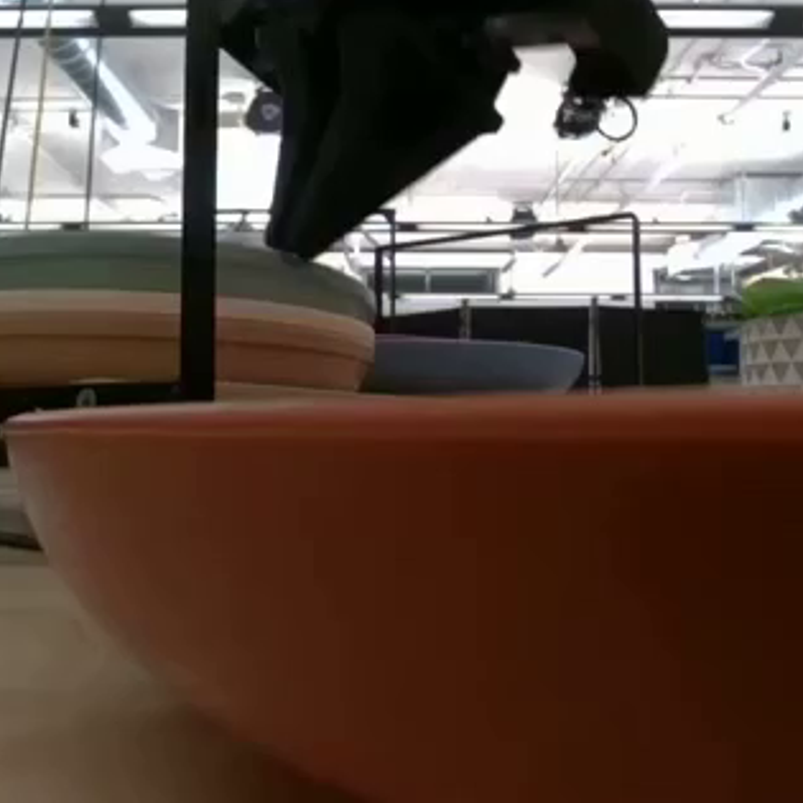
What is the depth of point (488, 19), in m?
0.251
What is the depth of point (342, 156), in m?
0.261
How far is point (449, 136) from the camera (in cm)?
27.6
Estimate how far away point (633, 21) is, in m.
0.217
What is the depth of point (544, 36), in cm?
23.8
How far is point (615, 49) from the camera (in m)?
0.219
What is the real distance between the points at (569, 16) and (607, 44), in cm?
1.6
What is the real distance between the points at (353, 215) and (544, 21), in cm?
8.2
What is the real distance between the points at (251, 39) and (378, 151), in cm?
11.3
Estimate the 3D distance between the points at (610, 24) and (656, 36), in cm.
2.1
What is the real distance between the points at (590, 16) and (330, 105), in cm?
10.3
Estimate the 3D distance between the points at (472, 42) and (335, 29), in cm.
5.9
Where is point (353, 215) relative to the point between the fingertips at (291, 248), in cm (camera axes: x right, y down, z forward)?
2.0, -1.0, -0.4
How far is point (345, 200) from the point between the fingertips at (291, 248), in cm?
2.5
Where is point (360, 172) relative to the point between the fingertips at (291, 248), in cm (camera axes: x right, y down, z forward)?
2.3, -2.3, -1.0
